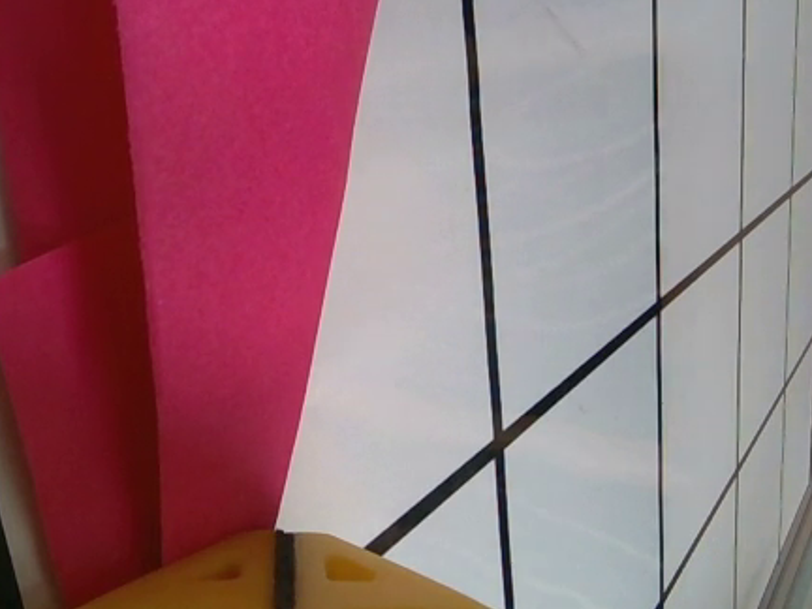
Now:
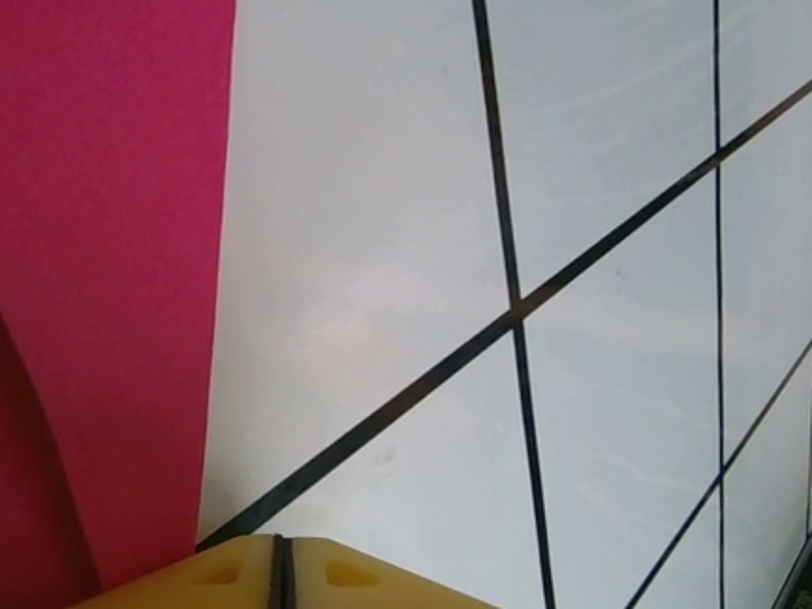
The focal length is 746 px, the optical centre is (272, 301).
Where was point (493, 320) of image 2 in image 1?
[481, 449]
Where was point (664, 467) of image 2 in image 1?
[614, 594]
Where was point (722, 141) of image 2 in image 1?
[662, 291]
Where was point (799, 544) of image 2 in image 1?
out of view
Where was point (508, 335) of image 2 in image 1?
[491, 463]
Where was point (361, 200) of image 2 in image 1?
[381, 336]
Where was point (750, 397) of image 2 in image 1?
[683, 530]
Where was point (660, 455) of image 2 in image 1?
[611, 582]
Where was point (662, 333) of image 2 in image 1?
[614, 465]
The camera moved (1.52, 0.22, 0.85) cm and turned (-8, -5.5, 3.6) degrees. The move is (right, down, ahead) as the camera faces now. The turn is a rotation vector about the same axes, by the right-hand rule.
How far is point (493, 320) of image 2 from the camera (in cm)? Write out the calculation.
Match in image 1: (481, 449)
Lens distortion: small
With the camera's turn undone = (481, 449) rotated by (8, 5.5, -3.6) degrees = (562, 330)
Disparity in x = 562 - 493 = 69 px
Pixels from centre = 562 - 272 = 290 px
Depth = (focal length * move right - pixels from centre * move ahead) / disparity = (746 * 1.52 - 290 * 0.85) / 69 = (1133.92 - 246.5) / 69 = 887.42 / 69 = 12.9 cm
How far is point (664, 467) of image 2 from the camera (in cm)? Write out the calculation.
Match in image 1: (614, 594)
Lens distortion: small
With the camera's turn undone = (614, 594) rotated by (8, 5.5, -3.6) degrees = (703, 467)
Disparity in x = 703 - 664 = 39 px
Pixels from centre = 703 - 272 = 431 px
Depth = (focal length * move right - pixels from centre * move ahead) / disparity = (746 * 1.52 - 431 * 0.85) / 39 = (1133.92 - 366.35) / 39 = 767.57 / 39 = 19.7 cm
